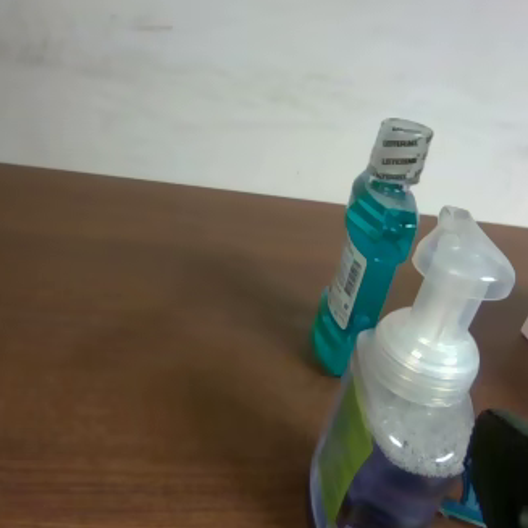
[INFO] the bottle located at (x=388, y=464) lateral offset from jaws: Right 0.060 m.
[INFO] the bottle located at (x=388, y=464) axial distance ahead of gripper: 0.068 m.
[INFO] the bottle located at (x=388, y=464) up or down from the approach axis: Down.
